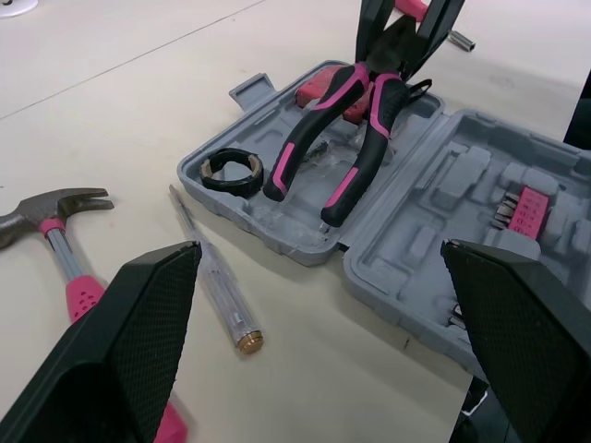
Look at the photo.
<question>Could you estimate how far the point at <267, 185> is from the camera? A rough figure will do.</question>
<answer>211 mm</answer>
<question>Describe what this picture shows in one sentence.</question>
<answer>Pink-and-black pliers are held above an open grey tool case on a pale tabletop, with a roll of black tape, a clear-handled screwdriver and a claw hammer nearby.</answer>
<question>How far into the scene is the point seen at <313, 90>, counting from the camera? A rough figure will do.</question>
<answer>301 mm</answer>
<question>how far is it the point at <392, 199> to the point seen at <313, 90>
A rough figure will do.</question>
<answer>125 mm</answer>
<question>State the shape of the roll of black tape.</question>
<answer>A round ring</answer>
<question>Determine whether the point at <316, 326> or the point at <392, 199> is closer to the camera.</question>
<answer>The point at <316, 326></answer>
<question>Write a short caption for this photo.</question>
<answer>Hand tools and an open grey case on a pale tabletop.</answer>
